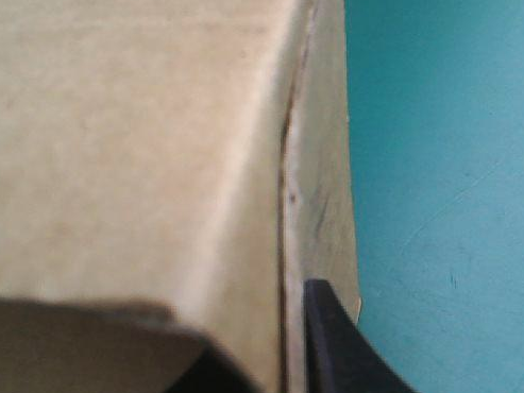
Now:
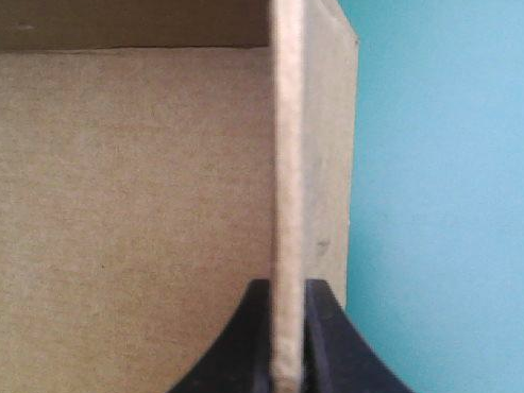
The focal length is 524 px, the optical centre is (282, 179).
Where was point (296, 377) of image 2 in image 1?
moved
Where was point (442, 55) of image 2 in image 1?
out of view
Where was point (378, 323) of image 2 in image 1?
[491, 127]
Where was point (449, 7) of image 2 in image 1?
out of view
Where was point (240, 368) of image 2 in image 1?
on the gripper
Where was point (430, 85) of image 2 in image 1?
out of view
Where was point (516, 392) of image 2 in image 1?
out of view
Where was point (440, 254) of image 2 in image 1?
out of view
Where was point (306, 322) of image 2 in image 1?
on the gripper
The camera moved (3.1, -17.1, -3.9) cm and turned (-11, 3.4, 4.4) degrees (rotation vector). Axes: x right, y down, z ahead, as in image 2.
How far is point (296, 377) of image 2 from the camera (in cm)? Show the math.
In image 1: it moved, so can't triangulate
Estimated depth: about 9.2 cm
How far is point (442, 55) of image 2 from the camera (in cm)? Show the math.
In image 1: out of view, so can't triangulate
Estimated depth: about 34.2 cm
